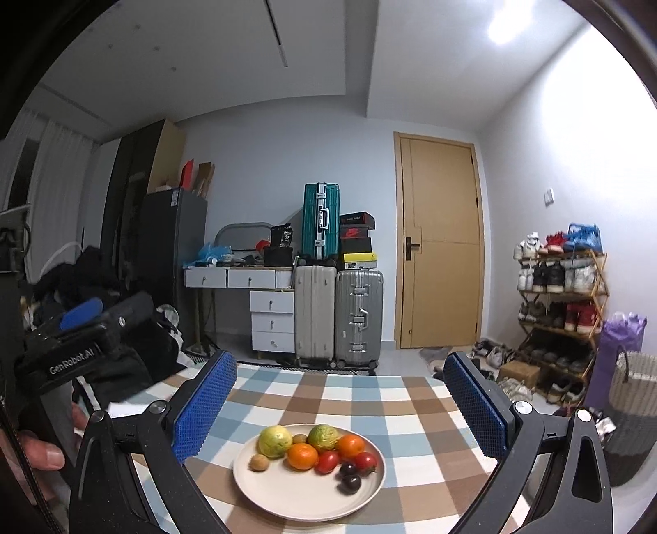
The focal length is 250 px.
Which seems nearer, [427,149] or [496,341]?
[496,341]

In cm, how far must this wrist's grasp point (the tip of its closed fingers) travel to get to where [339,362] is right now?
183.0

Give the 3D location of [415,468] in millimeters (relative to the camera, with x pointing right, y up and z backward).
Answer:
(107, -264, -280)

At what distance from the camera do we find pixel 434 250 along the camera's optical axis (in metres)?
2.331

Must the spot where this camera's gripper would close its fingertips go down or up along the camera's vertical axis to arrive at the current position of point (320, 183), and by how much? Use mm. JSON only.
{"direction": "up", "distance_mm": 828}

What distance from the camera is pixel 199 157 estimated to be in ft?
7.644

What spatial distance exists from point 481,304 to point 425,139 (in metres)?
1.844

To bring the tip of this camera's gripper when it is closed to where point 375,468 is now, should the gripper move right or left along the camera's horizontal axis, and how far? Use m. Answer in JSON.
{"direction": "right", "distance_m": 0.046}

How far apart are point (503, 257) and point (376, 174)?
4.872 feet

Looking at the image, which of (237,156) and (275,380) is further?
(237,156)

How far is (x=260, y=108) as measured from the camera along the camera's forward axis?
2.292 m

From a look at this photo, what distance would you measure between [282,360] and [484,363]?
5.447ft

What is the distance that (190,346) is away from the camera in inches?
79.95

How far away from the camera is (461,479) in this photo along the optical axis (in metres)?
0.238

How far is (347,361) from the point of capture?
1857 millimetres

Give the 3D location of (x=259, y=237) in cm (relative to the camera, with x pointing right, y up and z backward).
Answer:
(-77.5, 44.3, -229.2)

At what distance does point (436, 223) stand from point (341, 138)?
1305 millimetres

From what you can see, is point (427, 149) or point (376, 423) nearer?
point (376, 423)

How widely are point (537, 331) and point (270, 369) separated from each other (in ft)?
5.759

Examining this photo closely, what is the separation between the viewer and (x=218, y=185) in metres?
2.338

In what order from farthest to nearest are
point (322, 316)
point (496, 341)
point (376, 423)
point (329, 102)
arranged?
point (329, 102) > point (496, 341) > point (322, 316) > point (376, 423)

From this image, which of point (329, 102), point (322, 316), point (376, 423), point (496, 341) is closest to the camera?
point (376, 423)

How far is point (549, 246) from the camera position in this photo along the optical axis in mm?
1095

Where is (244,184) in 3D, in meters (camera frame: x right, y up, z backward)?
(-0.995, 1.029, -2.333)

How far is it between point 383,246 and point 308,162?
112.4cm

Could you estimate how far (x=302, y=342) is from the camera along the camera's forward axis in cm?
188.0

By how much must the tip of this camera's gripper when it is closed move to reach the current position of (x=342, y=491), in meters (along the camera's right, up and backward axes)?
(0.001, -0.224, -0.108)
